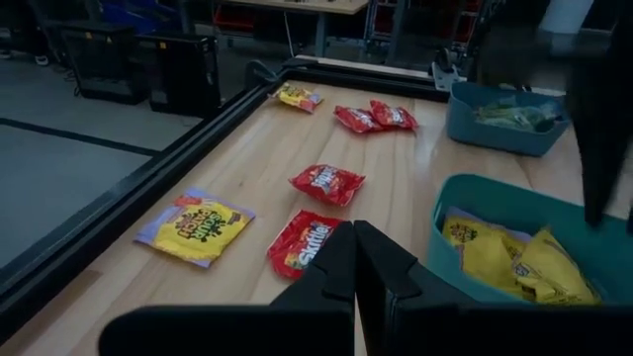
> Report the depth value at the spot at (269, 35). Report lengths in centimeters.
Roughly 272.1 cm.
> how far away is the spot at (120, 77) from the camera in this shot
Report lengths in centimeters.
Roughly 234.4 cm.
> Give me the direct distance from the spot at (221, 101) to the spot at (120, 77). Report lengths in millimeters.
Roughly 757 mm.
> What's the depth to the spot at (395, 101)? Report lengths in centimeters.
Roughly 57.4 cm.
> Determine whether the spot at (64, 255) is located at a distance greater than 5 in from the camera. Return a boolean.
True
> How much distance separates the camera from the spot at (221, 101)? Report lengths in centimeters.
Roughly 238.6 cm.
